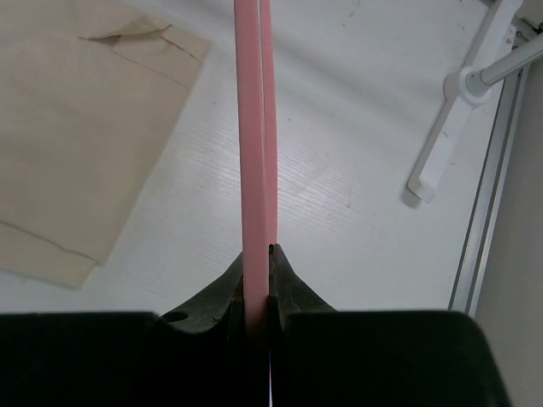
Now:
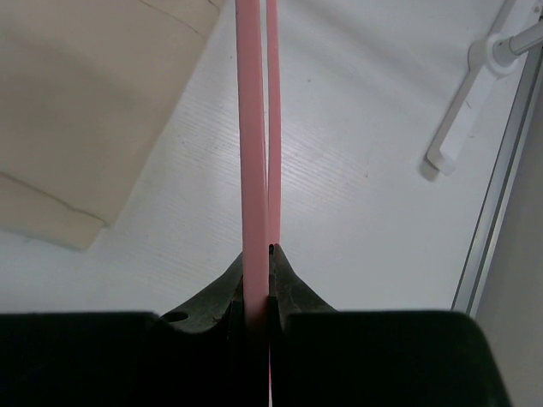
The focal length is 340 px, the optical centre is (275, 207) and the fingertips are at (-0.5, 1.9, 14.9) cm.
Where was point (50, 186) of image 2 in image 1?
[44, 230]
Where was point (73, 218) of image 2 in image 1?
[65, 258]
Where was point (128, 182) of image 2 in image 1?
[118, 222]
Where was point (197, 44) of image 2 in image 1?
[181, 94]
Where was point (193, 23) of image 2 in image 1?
[177, 76]
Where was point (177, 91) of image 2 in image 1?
[163, 136]
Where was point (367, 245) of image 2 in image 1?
[354, 272]
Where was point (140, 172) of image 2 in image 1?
[129, 213]
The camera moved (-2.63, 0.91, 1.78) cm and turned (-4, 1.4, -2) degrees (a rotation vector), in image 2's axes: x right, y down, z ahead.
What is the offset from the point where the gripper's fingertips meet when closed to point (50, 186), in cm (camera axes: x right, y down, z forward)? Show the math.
Match in image 1: (44, 230)
Lens distortion: small
Corrected for the turn = (44, 230) rotated by (4, -1.4, 2) degrees = (32, 198)
Disparity in x = 32 − 50 = -18 px
Pixels from centre = 32 − 275 = -243 px
Depth = (focal length × move right − pixels from centre × move ahead) / disparity = (340 × (-2.63) − (-243) × 1.78) / (-18) = (-894.2 − (-432.54)) / (-18) = -461.66 / (-18) = 25.6 cm
Right of the camera ≈ -17.2 cm
Down from the camera ≈ -1.6 cm
Offset = (right, down, depth) − fingertips = (-17.2, -1.6, 25.6) − (-0.5, 1.9, 14.9) = (-16.7, -3.5, 10.7) cm
Between the fingers? no
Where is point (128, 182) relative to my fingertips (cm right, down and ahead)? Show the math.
Match in image 1: (118, 222)
Lens distortion: small
Corrected for the turn = (118, 222) rotated by (4, -1.4, 2) degrees = (108, 193)
Disparity in x = 108 − 128 = -20 px
Pixels from centre = 108 − 275 = -167 px
Depth = (focal length × move right − pixels from centre × move ahead) / disparity = (340 × (-2.63) − (-167) × 1.78) / (-20) = (-894.2 − (-297.26)) / (-20) = -596.94 / (-20) = 29.8 cm
Right of the camera ≈ -13.1 cm
Down from the camera ≈ -2.2 cm
Offset = (right, down, depth) − fingertips = (-13.1, -2.2, 29.8) − (-0.5, 1.9, 14.9) = (-12.6, -4.1, 14.9) cm
Between the fingers? no
